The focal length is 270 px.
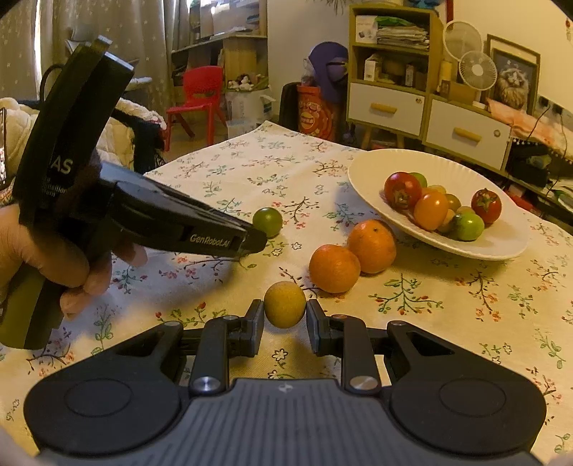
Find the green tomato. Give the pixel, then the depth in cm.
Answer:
[268,221], 22.6 cm

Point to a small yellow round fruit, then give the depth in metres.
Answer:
[284, 304], 0.136 metres

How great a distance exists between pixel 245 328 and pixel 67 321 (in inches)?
6.96

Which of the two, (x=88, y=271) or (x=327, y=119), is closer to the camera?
(x=88, y=271)

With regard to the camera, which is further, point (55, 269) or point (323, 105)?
point (323, 105)

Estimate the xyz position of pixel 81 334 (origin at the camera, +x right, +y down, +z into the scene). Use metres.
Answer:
(-0.157, 0.070, 0.153)

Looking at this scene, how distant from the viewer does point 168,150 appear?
1.48 m

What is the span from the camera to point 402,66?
97.6cm

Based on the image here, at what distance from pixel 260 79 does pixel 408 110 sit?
3.320 ft

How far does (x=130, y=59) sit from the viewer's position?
1.51 m

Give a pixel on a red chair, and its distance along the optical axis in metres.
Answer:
[197, 104], 1.390 metres

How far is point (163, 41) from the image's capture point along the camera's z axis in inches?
62.12

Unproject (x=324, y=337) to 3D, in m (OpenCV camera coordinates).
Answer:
(0.015, 0.035, 0.096)

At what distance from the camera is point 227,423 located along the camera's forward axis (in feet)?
0.14

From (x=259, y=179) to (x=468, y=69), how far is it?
1.15m

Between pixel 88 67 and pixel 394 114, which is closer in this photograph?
pixel 88 67

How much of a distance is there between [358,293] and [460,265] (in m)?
0.10

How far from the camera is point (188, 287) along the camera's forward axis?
7.87 inches

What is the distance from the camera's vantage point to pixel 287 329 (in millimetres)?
170

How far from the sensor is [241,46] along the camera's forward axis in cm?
145.0
